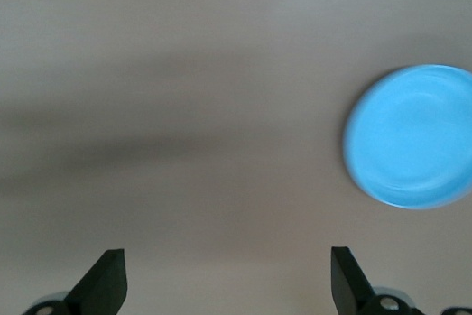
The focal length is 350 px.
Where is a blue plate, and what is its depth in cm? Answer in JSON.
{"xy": [424, 134], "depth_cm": 46.6}
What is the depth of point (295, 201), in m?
0.50
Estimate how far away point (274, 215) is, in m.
0.51
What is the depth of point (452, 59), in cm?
44.3
